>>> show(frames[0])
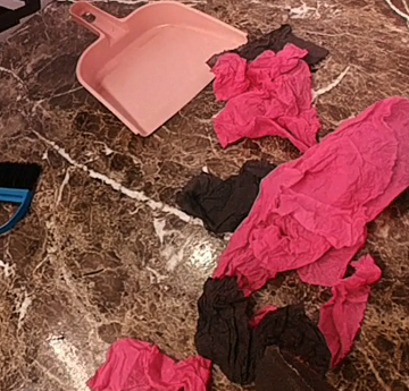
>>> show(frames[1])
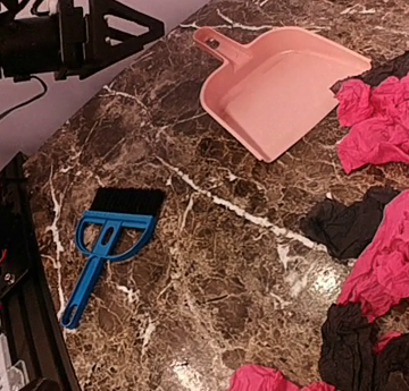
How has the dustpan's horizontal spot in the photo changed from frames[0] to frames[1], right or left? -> right
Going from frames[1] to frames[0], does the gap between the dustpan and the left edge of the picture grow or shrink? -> shrink
